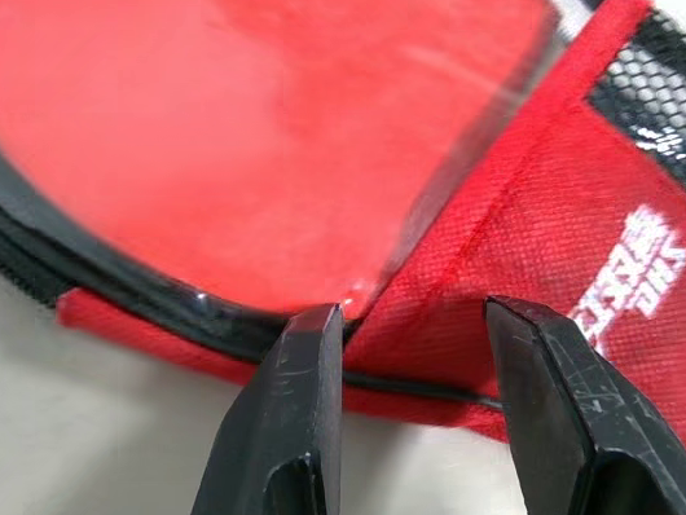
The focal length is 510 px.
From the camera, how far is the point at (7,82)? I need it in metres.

0.100

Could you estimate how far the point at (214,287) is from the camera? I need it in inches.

3.8

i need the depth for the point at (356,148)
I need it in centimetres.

11.5

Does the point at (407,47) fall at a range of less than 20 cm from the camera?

yes

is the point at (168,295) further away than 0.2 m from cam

no

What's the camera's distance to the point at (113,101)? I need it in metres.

0.110

